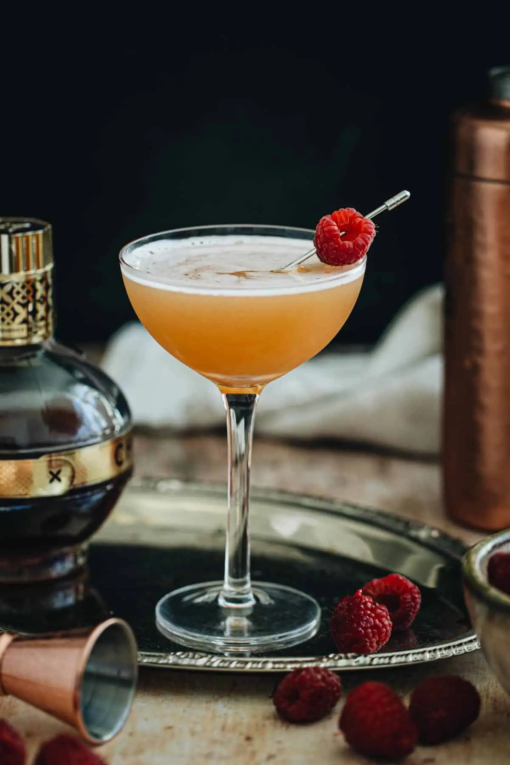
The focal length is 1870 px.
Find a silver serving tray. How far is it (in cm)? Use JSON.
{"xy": [282, 553], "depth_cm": 79.4}
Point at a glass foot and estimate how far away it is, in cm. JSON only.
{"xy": [237, 624], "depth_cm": 71.3}
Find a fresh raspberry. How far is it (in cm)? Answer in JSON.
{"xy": [378, 722], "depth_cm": 60.9}
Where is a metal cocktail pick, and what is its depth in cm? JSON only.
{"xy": [370, 216], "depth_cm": 68.6}
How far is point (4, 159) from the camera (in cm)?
115.3
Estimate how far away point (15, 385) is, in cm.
72.2
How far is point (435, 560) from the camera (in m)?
0.774
